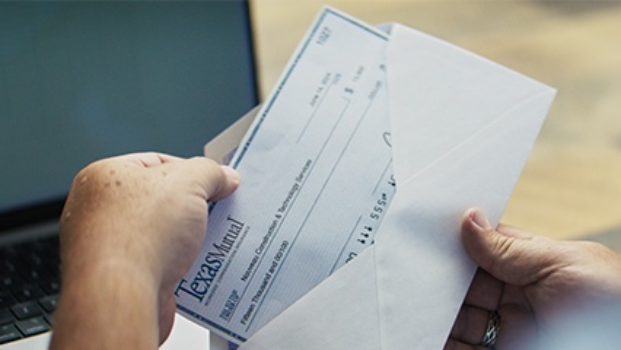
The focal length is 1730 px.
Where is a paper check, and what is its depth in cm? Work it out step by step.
Pixel: (301, 184)
Edge pixels: (225, 336), (373, 29)
Apparent size = √((373 - 225)² + (336 - 29)²) = 341 px
Actual size ≈ 21.0 cm
Depth = focal length · actual size / apparent size = 1730 · 21.0 / 341 = 106.5 cm
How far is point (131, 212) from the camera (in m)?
0.983
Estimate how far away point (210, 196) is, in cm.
102.9
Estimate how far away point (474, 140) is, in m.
1.084
